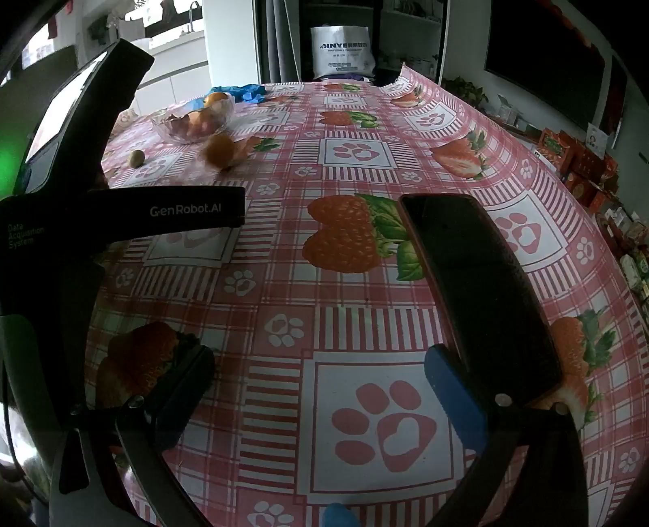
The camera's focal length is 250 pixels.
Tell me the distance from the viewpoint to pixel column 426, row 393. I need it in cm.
10.1
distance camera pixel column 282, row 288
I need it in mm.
137
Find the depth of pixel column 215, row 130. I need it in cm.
27.2
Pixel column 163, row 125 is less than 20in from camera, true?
yes
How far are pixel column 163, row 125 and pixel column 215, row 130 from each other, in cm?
7.4
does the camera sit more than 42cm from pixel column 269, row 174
no
